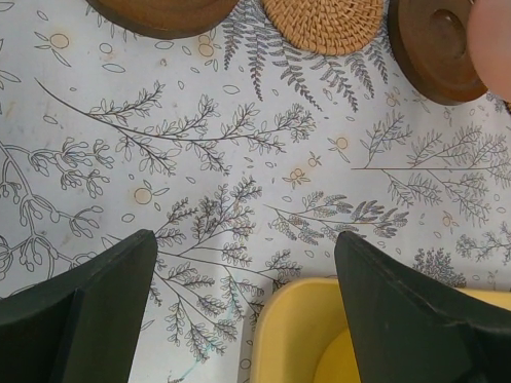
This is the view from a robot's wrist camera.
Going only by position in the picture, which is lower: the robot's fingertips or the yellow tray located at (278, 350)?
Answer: In the picture, the yellow tray located at (278, 350) appears lower than the robot's fingertips.
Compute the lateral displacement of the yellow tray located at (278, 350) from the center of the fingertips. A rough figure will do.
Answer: That's 0.02 metres right.
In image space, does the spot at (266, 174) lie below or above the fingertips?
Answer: In the image, the spot at (266, 174) is above the fingertips.
